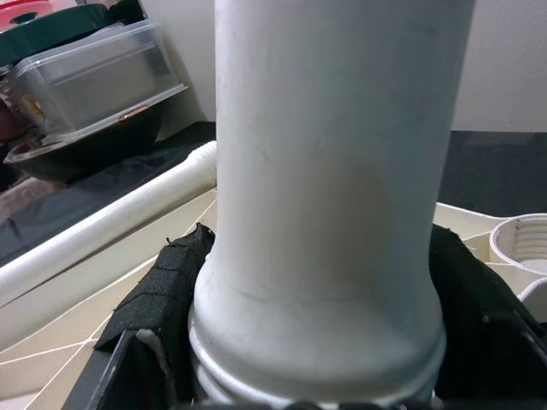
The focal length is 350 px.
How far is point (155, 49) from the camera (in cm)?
70.6
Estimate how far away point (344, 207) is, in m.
0.06
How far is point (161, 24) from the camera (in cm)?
71.0
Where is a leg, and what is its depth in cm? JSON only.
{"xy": [326, 172], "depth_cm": 5.9}
